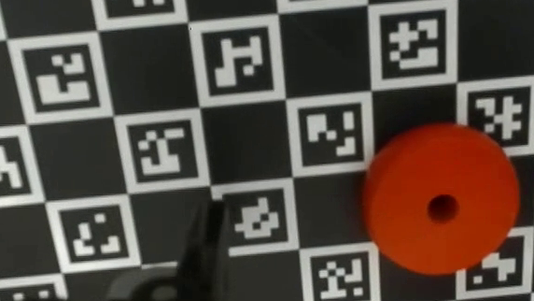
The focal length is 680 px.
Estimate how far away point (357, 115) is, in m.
0.160
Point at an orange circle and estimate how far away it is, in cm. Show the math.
Pixel: (421, 193)
Opposite edges: (361, 199), (520, 199)
Apparent size = 520 − 361 = 159 px
Real size ≈ 3.7 cm
Depth = focal length × real size ÷ apparent size = 680 × 3.7 ÷ 159 = 15.8 cm
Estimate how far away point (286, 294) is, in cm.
17.7
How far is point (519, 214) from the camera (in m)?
0.172
